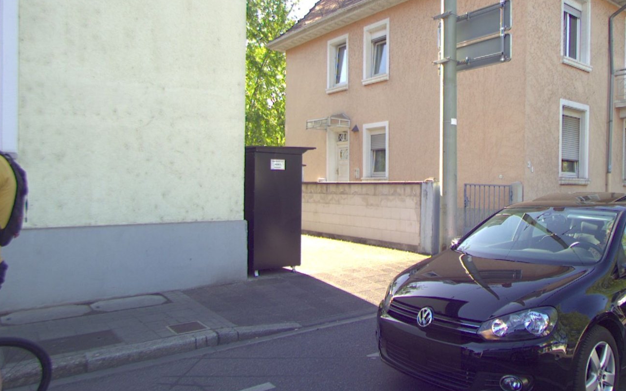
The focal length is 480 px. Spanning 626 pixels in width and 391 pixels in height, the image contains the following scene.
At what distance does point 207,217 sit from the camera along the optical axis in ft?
23.2

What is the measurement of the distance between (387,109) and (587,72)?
6127 millimetres

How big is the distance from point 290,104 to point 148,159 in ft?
48.2

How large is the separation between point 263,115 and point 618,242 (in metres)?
25.8

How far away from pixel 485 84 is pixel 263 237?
812 centimetres

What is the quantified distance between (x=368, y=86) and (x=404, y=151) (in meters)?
2.84

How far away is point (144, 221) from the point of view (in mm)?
6618

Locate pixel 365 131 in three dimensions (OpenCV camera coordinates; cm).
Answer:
(184, -215, 1674)

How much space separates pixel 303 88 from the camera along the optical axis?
2002 centimetres

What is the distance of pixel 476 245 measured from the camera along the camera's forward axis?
14.7 ft

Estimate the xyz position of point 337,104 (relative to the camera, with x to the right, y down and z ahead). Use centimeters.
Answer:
(94, -329, 1810)

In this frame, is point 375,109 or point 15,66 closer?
point 15,66

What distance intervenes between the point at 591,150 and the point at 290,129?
11.9 meters

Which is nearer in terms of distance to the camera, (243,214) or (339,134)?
(243,214)

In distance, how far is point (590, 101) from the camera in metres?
13.4

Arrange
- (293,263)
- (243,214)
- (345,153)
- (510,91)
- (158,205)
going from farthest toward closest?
(345,153)
(510,91)
(293,263)
(243,214)
(158,205)

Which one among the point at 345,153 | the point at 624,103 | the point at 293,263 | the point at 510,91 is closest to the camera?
the point at 293,263

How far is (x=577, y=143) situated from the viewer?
43.9 feet

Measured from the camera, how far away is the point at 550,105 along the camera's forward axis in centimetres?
1220

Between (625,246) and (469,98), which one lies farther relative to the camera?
(469,98)

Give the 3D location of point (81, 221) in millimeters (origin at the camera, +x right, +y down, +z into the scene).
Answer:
(-2786, 300, 6213)

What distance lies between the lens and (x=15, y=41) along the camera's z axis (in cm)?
577

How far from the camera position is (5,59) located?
18.8ft
